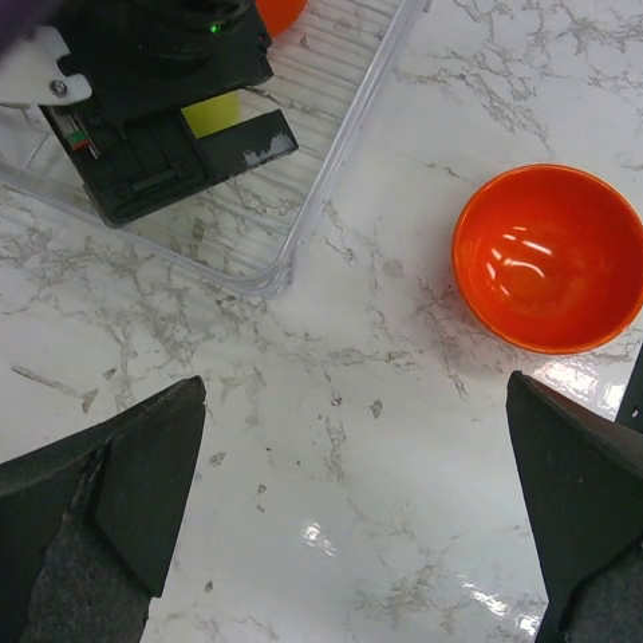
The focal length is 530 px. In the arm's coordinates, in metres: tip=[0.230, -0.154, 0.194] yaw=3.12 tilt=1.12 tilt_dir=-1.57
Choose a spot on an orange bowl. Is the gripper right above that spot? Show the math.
Orange bowl: pixel (553, 260)
Spot straight below the gripper: (374, 422)
Error right in the picture ≈ 0.114 m
Error up in the picture ≈ 0.098 m
Picture right, in the arm's axes = (cos(yaw), sin(yaw)) = (cos(3.12), sin(3.12)) = (-1.000, 0.022)
Picture up, in the arm's axes = (-sin(yaw), cos(yaw)) = (-0.022, -1.000)
Move = error right × picture right + error up × picture up = 0.114 × (-1.000, 0.022) + 0.098 × (-0.022, -1.000) = (-0.116, -0.095) m
New position = tip + move = (0.230, -0.154) + (-0.116, -0.095) = (0.114, -0.249) m
Length of the move = √((-0.116)² + (-0.095)²) = 0.150 m
Lined up (within 0.02 m)? 0.150 ≥ 0.02, so no
